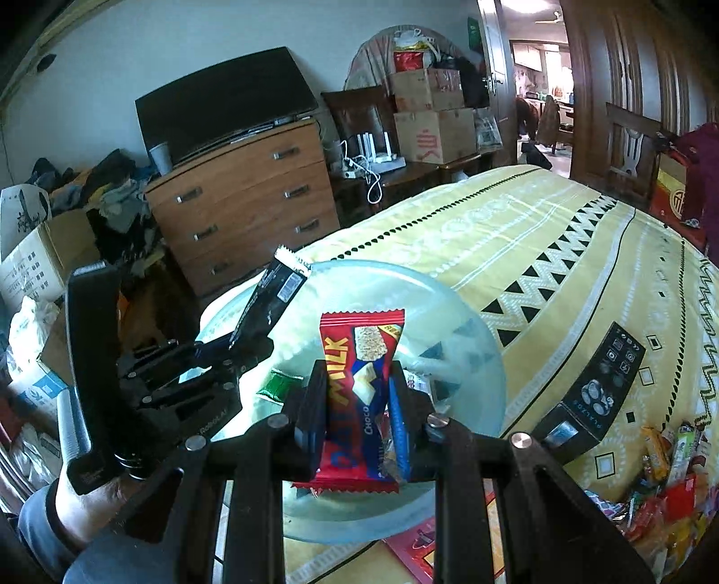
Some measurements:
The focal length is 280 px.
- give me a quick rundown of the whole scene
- It's a cluttered bedroom with a patterned bed in front, holding a translucent bowl, a black box and a pile of colorful snack packets. Behind it are a wooden dresser with a TV on top, a white router, stacked cardboard boxes and a heap of clothes. An open door at the back leads to another room, and a second hand-held gripper comes in from the left.
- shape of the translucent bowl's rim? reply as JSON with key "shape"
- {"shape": "round"}
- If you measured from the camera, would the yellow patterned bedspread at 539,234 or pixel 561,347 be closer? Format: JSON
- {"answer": "pixel 561,347"}
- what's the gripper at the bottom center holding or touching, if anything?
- It has a red snack packet between its jaws.
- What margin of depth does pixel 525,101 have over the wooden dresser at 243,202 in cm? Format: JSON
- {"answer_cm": 170.6}
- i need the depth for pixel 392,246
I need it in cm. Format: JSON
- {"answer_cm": 60.2}
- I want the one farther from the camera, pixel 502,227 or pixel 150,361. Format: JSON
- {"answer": "pixel 502,227"}
